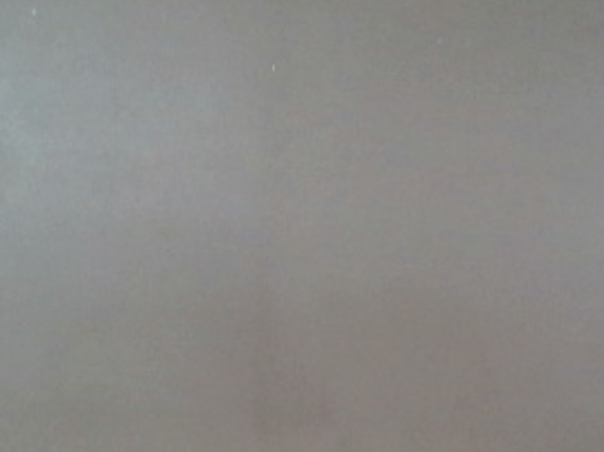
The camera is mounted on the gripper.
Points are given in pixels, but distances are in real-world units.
What's the as-the-crow-flies distance from pixel (218, 442) to pixel (457, 84)? A rough figure will do. Use a full sentence. Answer: Going straight from pixel (218, 442) to pixel (457, 84) covers 309mm.
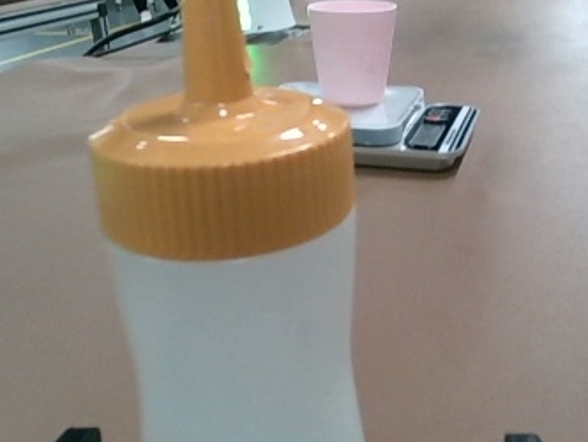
What's the as-the-crow-flies distance from pixel (15, 27) to pixel (548, 62)? A rough figure will do. Use a full sentence. Answer: Going straight from pixel (15, 27) to pixel (548, 62) covers 1433mm.
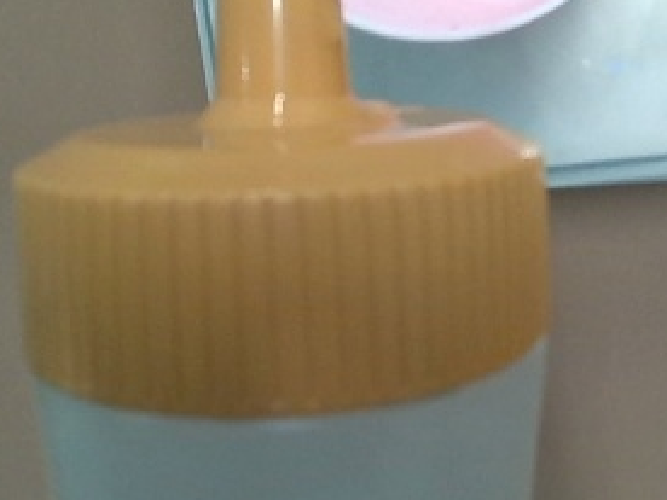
What's the as-the-crow-flies distance from pixel (300, 124) to pixel (576, 76)? A rough figure will do. Use a full sentence. Answer: Going straight from pixel (300, 124) to pixel (576, 76) covers 159mm.
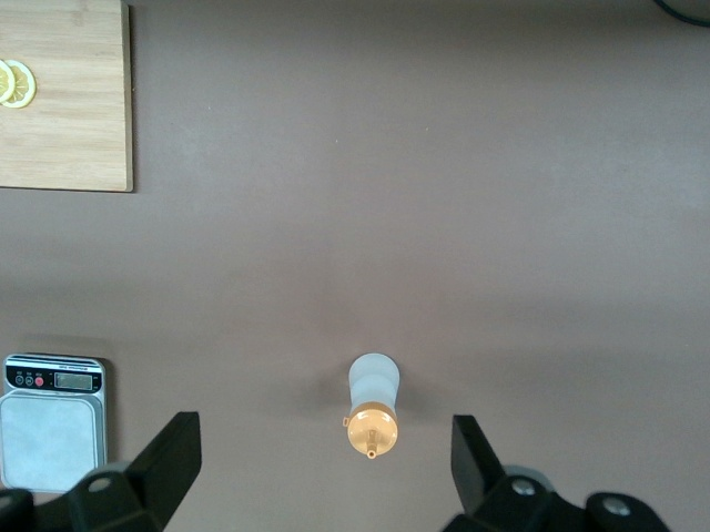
What's the as-the-crow-flies distance from pixel (525, 26) to pixel (189, 381)? A rough figure will do. Use a full sentence. Answer: Going straight from pixel (525, 26) to pixel (189, 381) covers 659mm.
